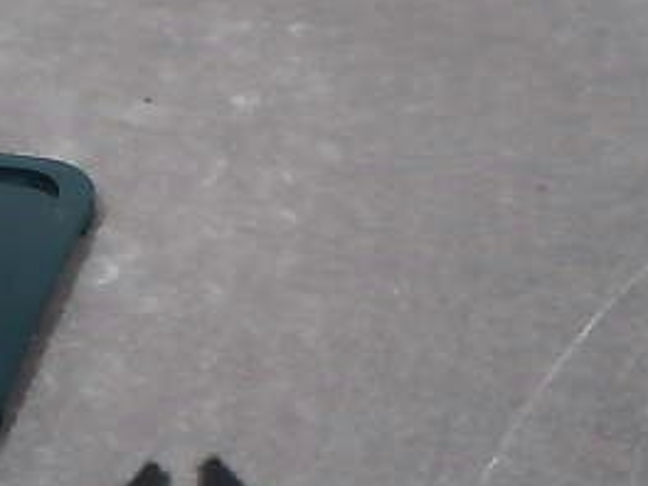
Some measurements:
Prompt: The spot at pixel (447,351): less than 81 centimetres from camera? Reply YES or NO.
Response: YES

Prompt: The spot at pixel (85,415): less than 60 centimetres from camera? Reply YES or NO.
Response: YES

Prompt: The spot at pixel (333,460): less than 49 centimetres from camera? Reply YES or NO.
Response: YES

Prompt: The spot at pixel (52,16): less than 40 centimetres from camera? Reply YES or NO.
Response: NO

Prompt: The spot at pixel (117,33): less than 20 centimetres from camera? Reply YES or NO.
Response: NO

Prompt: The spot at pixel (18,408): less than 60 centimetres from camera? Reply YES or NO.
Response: YES

